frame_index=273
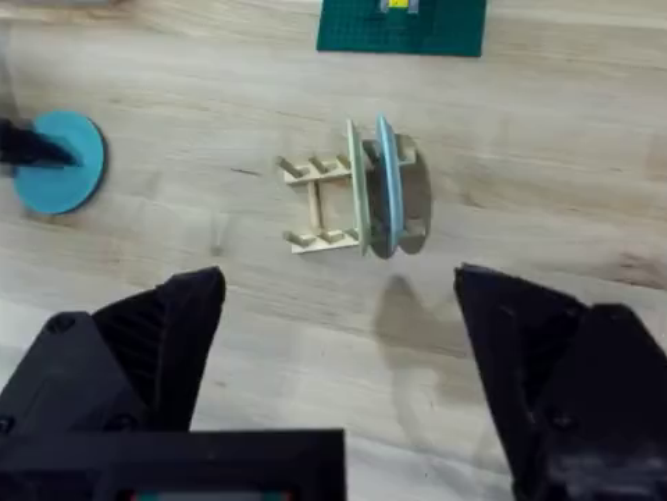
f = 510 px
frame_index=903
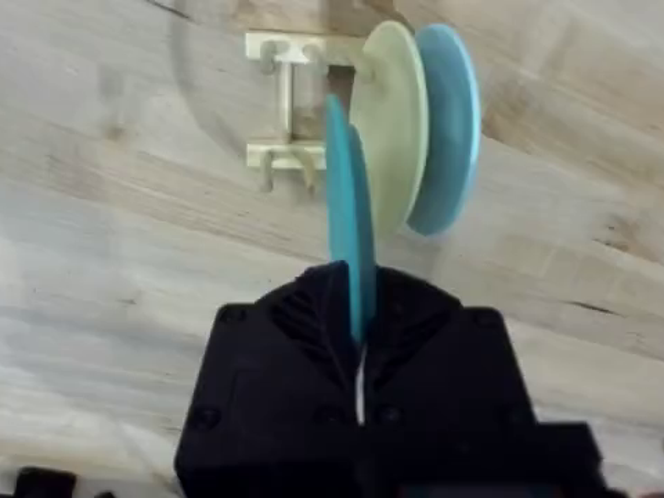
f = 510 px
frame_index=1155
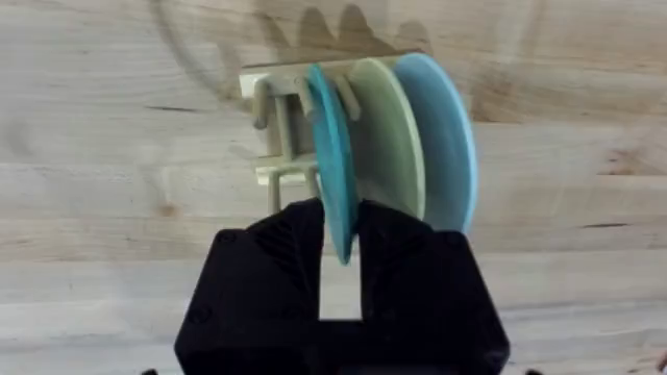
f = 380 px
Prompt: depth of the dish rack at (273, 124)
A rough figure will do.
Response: 27 cm

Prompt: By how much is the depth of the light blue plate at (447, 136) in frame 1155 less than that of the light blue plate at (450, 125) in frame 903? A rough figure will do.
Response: 4 cm

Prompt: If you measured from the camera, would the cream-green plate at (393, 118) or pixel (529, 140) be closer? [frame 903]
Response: The cream-green plate at (393, 118)

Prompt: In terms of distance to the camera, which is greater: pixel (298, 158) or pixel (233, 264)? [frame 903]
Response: Pixel (233, 264)

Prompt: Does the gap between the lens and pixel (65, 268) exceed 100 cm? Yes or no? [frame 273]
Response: No

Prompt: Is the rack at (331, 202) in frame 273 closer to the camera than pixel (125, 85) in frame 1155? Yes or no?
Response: No

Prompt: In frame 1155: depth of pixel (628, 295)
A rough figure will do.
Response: 45 cm

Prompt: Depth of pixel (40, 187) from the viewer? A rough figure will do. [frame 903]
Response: 34 cm

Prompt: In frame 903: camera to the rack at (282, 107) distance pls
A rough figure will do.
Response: 32 cm

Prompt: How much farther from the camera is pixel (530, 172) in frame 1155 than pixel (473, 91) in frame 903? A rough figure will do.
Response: 10 cm

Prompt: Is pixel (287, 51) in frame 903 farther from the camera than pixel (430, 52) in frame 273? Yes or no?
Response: No

